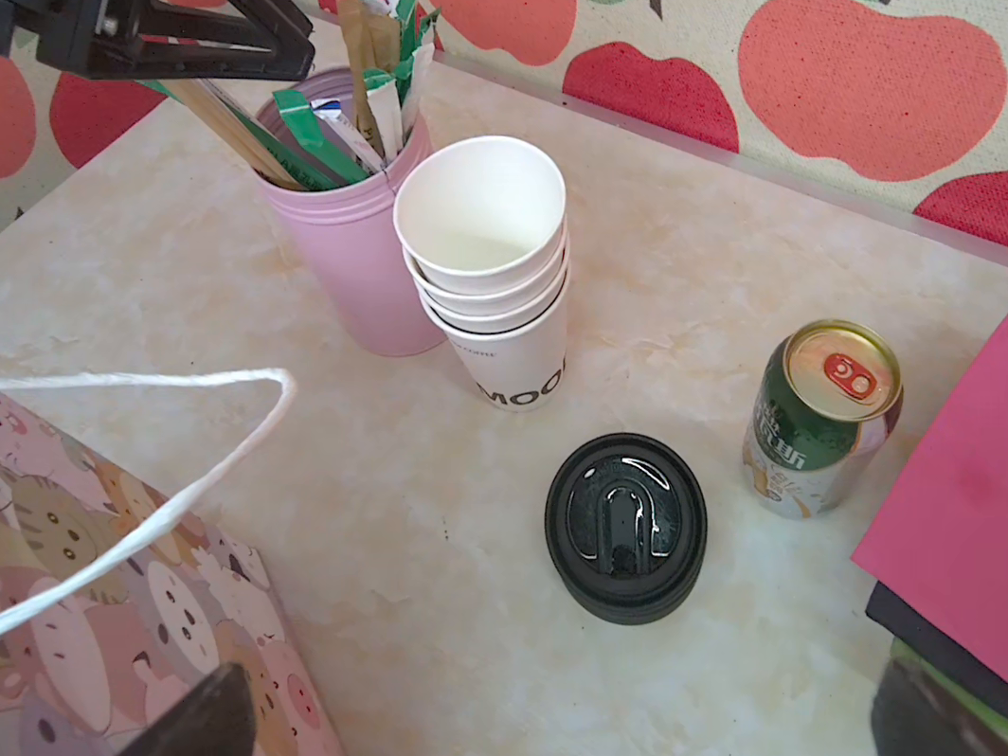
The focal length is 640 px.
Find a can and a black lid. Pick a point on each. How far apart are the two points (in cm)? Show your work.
Can: pixel (832, 385), depth ≈ 30.5 cm
Black lid: pixel (623, 503), depth ≈ 33.8 cm
Difference in the image plane ≈ 11.4 cm
Depth difference = 33.8 − 30.5 = 3.3 cm
Total distance = √(difference in the image plane² + depth difference²) = √(11.4² + 3.3²) = 11.9 cm
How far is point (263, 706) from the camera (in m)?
0.28
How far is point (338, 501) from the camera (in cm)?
41.9
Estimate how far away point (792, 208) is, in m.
0.51
